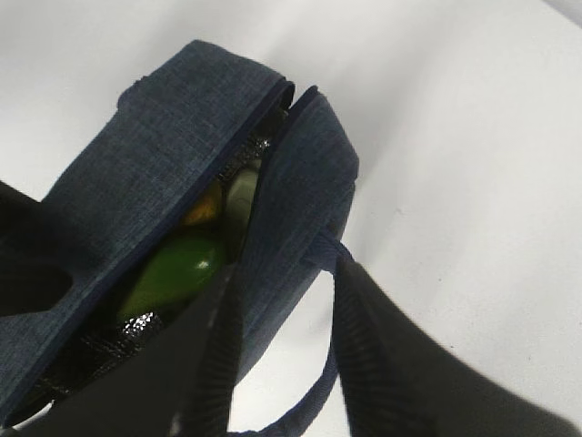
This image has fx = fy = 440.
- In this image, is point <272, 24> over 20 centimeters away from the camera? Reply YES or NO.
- YES.
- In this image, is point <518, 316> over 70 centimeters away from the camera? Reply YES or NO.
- NO.
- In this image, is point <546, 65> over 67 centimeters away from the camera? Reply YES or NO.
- NO.
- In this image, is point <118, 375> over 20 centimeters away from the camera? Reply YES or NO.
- NO.
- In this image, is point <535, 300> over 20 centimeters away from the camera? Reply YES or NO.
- YES.
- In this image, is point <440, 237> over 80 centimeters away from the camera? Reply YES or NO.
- NO.
